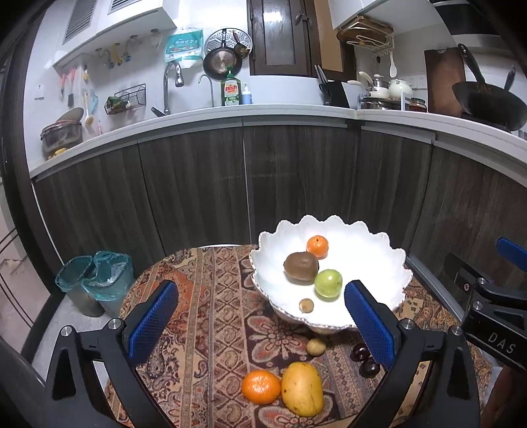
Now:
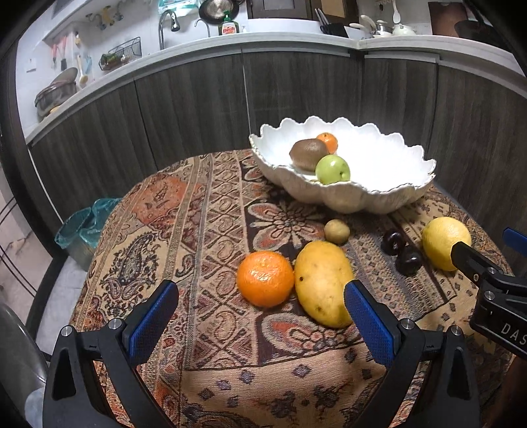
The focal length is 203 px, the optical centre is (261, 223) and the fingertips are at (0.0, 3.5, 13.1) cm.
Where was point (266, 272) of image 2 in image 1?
[261, 387]
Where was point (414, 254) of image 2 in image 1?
[373, 366]
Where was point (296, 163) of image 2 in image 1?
[289, 275]
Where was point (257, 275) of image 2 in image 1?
[256, 388]
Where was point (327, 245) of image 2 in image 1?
[304, 367]
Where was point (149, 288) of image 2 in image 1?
[175, 384]
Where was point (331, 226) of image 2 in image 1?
[311, 346]
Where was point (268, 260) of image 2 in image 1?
[263, 380]
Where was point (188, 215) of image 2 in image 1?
[198, 322]
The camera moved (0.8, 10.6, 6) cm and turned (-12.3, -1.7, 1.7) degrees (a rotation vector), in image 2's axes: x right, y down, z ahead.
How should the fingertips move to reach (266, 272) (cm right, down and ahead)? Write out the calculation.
Match in image 1: (261, 387)
Lens distortion: too large to triangulate
Depth by eye ≈ 14.5 cm
Right of the camera = (x - centre x) × depth / focal length = (266 - 261) × 14.5 / 203 = 0.4 cm
Down from the camera = (y - centre y) × depth / focal length = (272 - 223) × 14.5 / 203 = 3.5 cm
Offset = (right, down, depth) - fingertips = (0.4, 3.5, 14.5) - (0.0, 3.5, 13.1) = (0.4, 0.0, 1.4) cm
If I closed now, would that point be between the fingertips? maybe
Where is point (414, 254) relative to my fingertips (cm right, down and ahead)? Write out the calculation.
Match in image 1: (373, 366)
Lens distortion: too large to triangulate
Depth by eye ≈ 15.2 cm
Right of the camera ≈ 14.6 cm
Down from the camera ≈ 3.0 cm
Offset = (right, down, depth) - fingertips = (14.6, 3.0, 15.2) - (0.0, 3.5, 13.1) = (14.6, -0.5, 2.1) cm
If I closed now, would that point be between the fingertips? no
